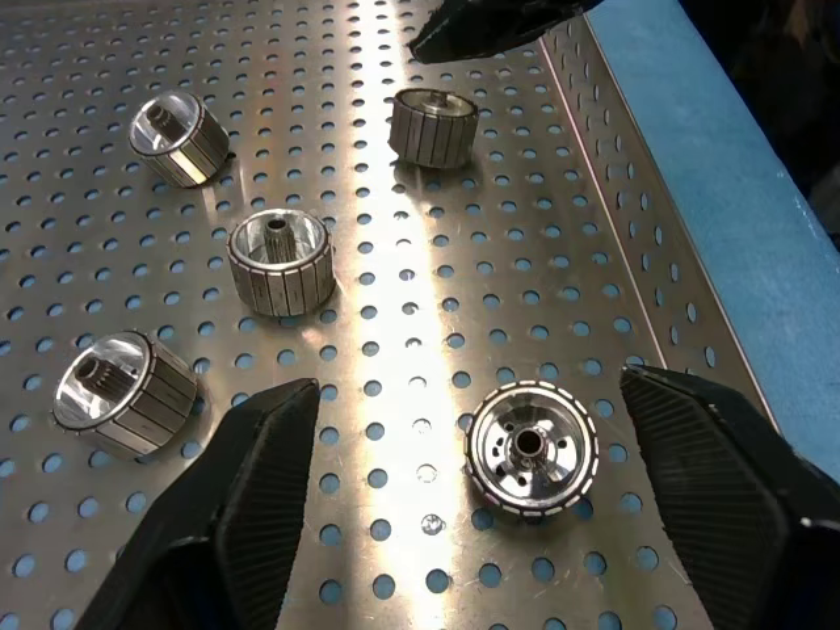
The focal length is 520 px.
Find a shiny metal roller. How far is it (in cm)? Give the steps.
Pixel: (126, 393)
Edge pixels: (69, 365), (183, 422)
Span in the image = √((183 − 69)² + (422 − 365)²) = 127 px
Actual span ≈ 3.7 cm
Distance from the camera = focal length × actual span / span in the image = 520 × 3.7 / 127 = 15.1 cm
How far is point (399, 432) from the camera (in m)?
0.164
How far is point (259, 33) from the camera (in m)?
0.273
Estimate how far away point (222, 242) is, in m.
0.205
